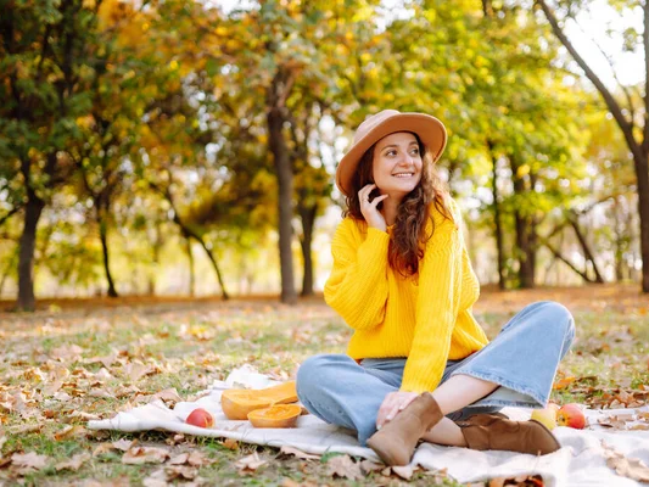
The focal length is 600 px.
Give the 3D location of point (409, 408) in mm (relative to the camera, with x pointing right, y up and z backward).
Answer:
(375, -726, -2640)

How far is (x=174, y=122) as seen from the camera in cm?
1415

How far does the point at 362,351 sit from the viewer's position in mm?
3322

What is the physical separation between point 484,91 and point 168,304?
9037mm

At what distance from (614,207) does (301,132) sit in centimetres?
1741

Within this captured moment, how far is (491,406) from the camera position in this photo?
2.98m

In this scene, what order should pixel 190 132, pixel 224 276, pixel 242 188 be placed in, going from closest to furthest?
1. pixel 190 132
2. pixel 242 188
3. pixel 224 276

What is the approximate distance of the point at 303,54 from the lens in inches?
398

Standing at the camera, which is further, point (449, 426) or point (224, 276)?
point (224, 276)

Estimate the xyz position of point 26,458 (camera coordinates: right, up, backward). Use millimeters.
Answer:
(-1331, -959, -2640)

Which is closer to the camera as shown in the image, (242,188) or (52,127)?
(52,127)

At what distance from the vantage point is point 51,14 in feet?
32.0

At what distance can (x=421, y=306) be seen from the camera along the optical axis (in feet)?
9.60

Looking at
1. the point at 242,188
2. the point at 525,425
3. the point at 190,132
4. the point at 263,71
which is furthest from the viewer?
the point at 242,188

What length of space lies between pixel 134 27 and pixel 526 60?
9.26 metres

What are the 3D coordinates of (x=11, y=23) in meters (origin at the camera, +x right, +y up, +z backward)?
(-5.80, 4.07, -10.96)

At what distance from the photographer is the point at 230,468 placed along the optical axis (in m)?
2.66

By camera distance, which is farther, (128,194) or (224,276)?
(224,276)

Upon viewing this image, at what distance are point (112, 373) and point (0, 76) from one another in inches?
335

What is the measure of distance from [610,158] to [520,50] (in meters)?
9.82

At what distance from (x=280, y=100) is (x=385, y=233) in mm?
10075

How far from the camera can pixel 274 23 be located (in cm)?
1041

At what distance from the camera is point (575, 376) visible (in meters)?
4.69
